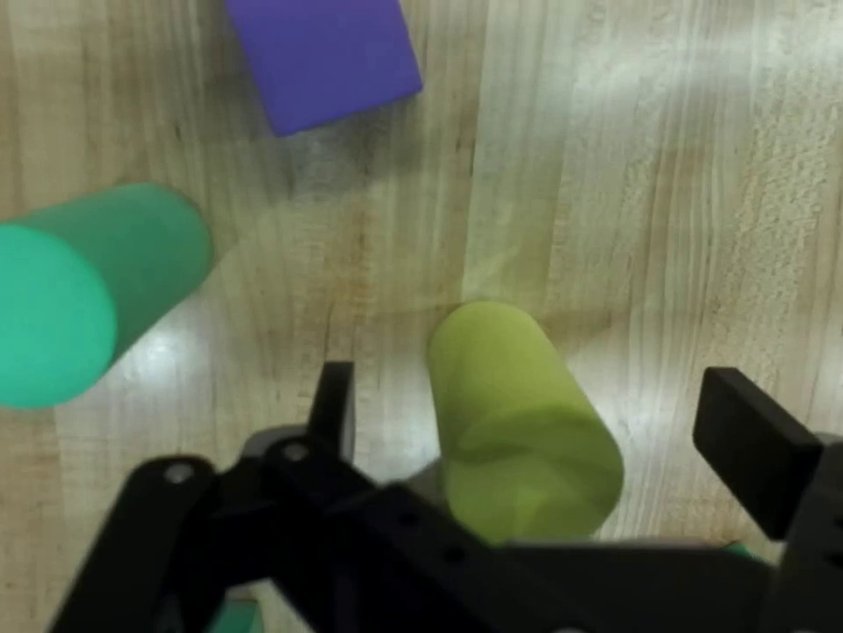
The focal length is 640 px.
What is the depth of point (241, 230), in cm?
19.9
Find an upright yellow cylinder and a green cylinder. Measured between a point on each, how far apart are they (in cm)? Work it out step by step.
Upright yellow cylinder: pixel (494, 374), depth ~ 14.8 cm
Green cylinder: pixel (16, 317), depth ~ 12.6 cm
Offset across the image ~ 9.7 cm
Depth offset = 14.8 - 12.6 = 2.2 cm
Total distance = sqrt(offset across the image**2 + depth offset**2) = sqrt(9.7**2 + 2.2**2) = 9.9 cm
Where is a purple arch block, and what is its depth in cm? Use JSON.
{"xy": [327, 62], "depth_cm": 14.6}
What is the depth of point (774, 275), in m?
0.203
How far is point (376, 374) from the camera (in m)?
0.214
